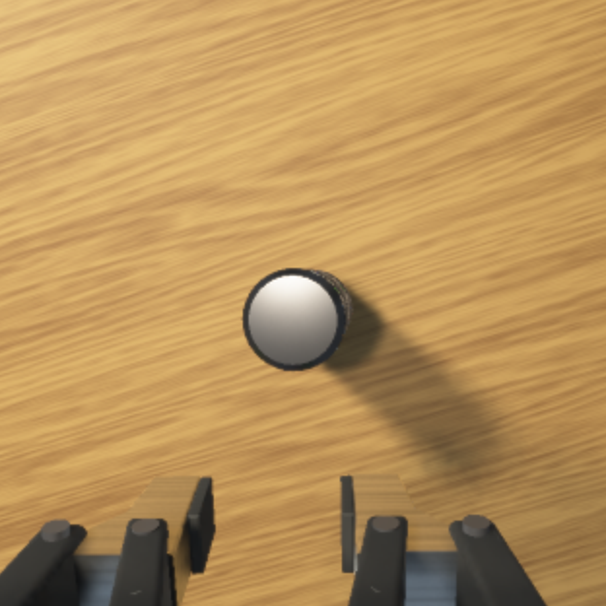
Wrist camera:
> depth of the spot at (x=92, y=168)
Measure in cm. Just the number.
51.4
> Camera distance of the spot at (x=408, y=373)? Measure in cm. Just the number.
49.8
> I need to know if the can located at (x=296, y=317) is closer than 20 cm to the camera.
Nope.
